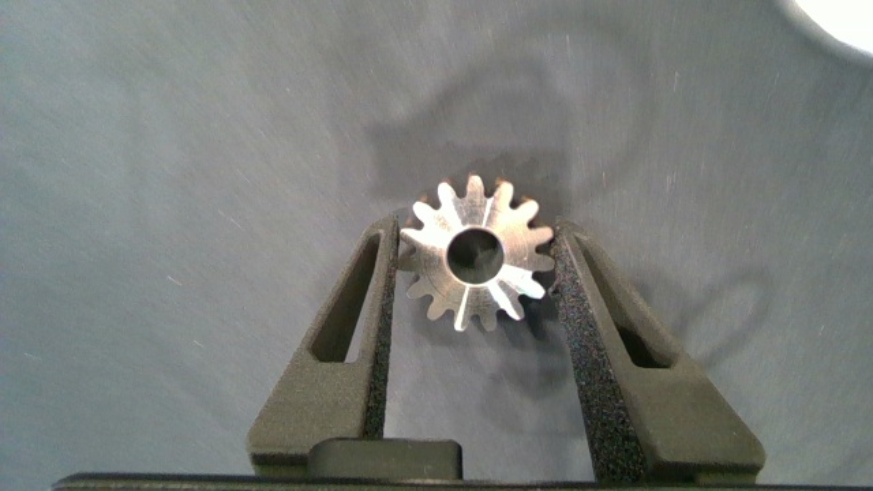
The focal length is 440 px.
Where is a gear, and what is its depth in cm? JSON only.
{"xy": [474, 261], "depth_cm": 13.4}
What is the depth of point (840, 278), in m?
0.144
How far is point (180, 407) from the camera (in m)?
0.162
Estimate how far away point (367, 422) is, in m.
0.070
